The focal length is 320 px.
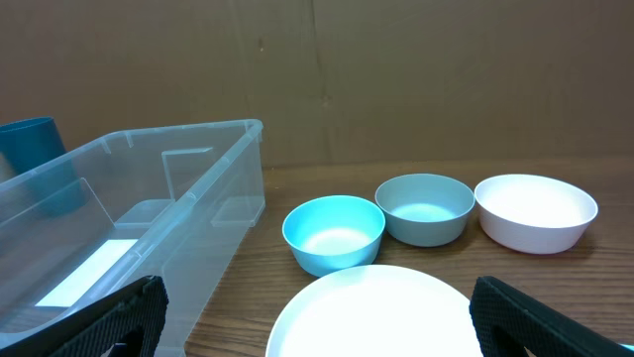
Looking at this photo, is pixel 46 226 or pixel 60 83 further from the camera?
pixel 60 83

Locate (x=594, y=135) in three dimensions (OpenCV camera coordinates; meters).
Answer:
(0.472, -0.070, 0.535)

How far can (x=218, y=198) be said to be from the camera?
34.1cm

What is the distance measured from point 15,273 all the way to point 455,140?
25.95 inches

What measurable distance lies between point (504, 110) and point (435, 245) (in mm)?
310

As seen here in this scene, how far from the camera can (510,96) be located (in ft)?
1.738

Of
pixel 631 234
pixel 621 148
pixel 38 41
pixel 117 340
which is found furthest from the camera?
pixel 38 41

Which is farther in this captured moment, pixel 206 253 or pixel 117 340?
pixel 206 253

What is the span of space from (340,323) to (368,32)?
0.437m

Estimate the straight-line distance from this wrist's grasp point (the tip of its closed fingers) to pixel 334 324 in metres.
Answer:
0.233

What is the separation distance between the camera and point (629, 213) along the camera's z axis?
39.3 cm

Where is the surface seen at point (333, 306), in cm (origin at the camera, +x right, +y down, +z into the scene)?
(1.9, 12.9, 31.8)

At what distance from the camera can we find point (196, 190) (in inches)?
11.75

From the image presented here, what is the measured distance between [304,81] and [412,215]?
301 millimetres

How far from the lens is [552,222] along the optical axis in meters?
0.387

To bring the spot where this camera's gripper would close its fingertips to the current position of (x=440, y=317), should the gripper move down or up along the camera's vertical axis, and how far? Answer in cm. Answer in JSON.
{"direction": "down", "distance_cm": 9.4}

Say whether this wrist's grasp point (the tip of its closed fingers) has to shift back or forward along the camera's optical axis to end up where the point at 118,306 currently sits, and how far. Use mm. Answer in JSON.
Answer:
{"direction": "back", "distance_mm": 21}

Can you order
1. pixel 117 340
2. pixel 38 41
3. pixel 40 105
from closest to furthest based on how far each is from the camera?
pixel 117 340 < pixel 38 41 < pixel 40 105

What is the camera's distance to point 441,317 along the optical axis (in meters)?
0.294

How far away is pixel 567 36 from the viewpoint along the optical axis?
47.9 cm

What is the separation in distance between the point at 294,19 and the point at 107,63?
15.20 inches

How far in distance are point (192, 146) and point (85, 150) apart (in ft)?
0.482

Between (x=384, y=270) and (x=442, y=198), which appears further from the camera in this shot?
(x=442, y=198)

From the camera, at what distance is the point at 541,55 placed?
0.495 meters

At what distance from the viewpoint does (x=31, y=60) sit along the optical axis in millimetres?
648

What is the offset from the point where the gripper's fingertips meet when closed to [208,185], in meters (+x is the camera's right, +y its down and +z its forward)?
(-0.102, -0.026, 0.217)

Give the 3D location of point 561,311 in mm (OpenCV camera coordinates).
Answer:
(221, 120, 284)
